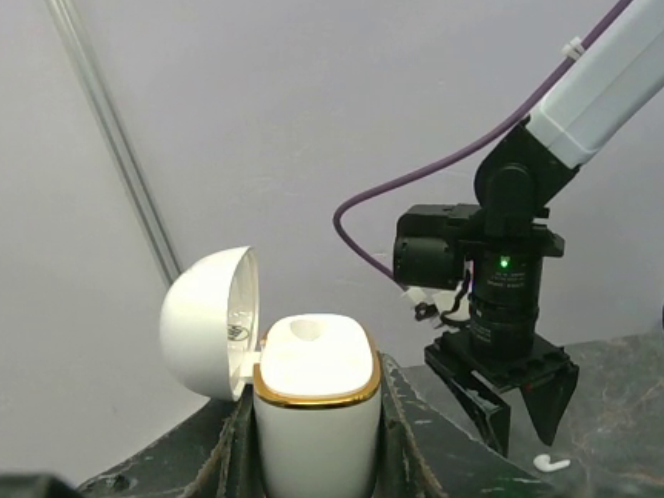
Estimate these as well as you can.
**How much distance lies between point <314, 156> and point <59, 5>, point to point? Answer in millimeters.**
approximately 459 mm

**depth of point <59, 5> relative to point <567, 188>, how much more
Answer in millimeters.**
approximately 176 mm

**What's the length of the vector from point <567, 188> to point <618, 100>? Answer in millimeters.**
approximately 359 mm

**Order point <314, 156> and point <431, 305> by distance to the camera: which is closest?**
point <431, 305>

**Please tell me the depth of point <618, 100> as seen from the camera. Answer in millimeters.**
approximately 418 mm

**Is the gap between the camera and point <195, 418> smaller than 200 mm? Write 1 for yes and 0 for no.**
1

